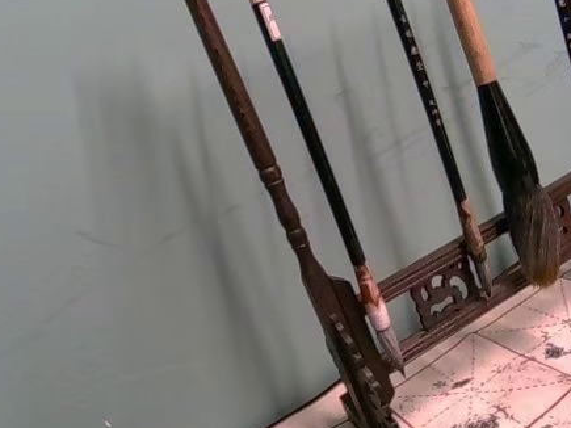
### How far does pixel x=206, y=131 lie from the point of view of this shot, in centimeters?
It's about 37.7 centimeters away.

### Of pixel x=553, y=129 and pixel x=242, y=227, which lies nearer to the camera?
Pixel x=242, y=227, I think.

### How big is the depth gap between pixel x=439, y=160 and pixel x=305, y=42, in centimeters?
Estimated 5.9 centimeters.

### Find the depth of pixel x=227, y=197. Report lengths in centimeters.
39.3 centimeters.

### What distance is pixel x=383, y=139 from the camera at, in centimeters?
Close to 43.0 centimeters.

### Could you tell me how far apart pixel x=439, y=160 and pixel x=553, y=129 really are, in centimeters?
Approximately 13.3 centimeters.

